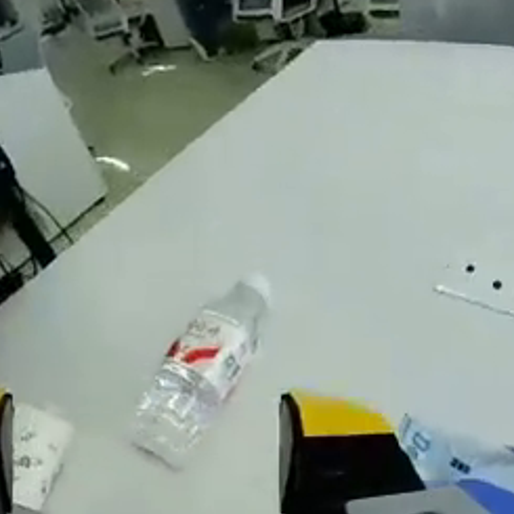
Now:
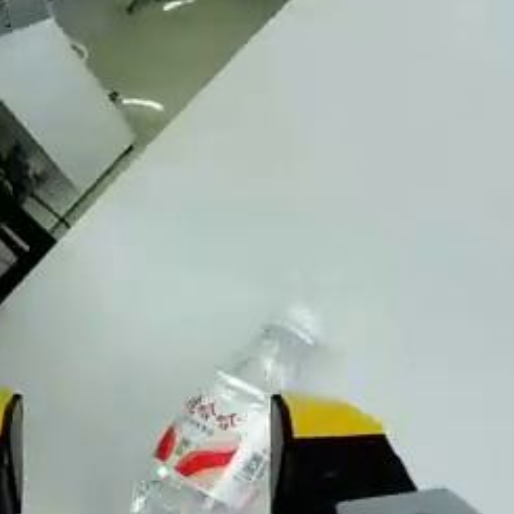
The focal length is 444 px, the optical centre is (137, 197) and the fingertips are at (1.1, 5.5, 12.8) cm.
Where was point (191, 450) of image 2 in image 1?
[191, 349]
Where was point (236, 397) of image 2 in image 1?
[217, 320]
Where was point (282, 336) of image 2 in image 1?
[247, 294]
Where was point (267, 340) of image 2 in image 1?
[236, 299]
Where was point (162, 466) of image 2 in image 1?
[172, 360]
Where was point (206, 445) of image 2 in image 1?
[200, 345]
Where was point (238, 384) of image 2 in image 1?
[217, 315]
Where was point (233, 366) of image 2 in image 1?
[214, 305]
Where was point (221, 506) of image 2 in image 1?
[211, 388]
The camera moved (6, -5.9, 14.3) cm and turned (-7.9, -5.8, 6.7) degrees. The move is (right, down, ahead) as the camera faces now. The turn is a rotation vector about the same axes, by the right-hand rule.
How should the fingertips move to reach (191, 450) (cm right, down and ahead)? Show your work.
Match in image 1: (191, 349)
Lens distortion: too large to triangulate
Estimated depth ≈ 19.0 cm
Right of the camera ≈ 2.7 cm
Down from the camera ≈ 12.3 cm
From the fingertips = (right, down, depth) − fingertips = (2.7, 12.3, 19.0) − (1.1, 5.5, 12.8) = (1.6, 6.8, 6.2) cm
Would the fingertips close on that exact spot? no
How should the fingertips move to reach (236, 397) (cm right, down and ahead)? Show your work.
Match in image 1: (217, 320)
Lens distortion: too large to triangulate
Estimated depth ≈ 20.1 cm
Right of the camera ≈ 4.9 cm
Down from the camera ≈ 10.0 cm
From the fingertips = (right, down, depth) − fingertips = (4.9, 10.0, 20.1) − (1.1, 5.5, 12.8) = (3.8, 4.5, 7.3) cm
Would the fingertips close on that exact spot? no
